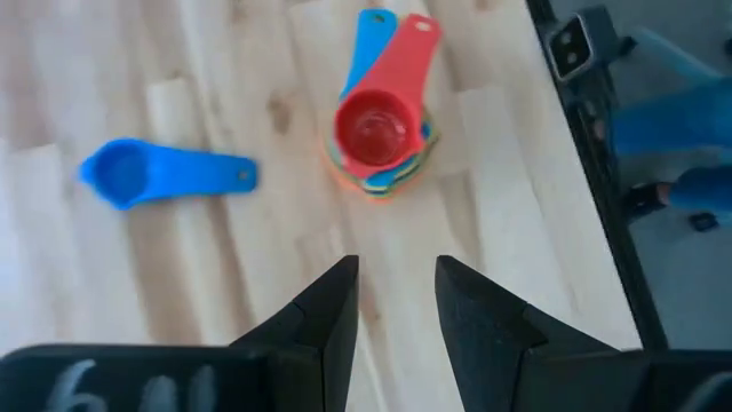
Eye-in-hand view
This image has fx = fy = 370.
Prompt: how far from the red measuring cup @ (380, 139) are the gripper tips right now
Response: 187 mm.

